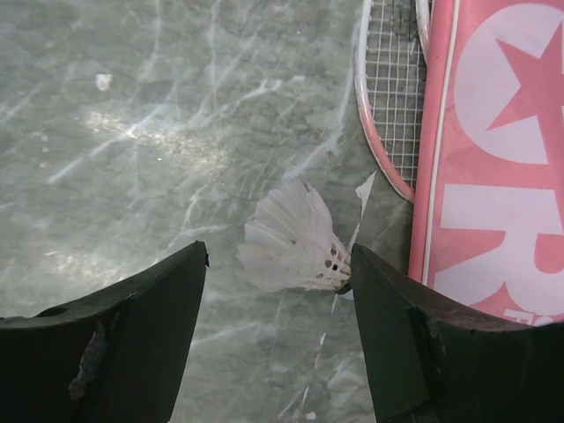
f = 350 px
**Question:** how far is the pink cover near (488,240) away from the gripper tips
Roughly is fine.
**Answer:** 0.14 meters

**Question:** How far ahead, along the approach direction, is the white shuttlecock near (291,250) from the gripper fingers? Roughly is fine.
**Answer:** 0.02 meters

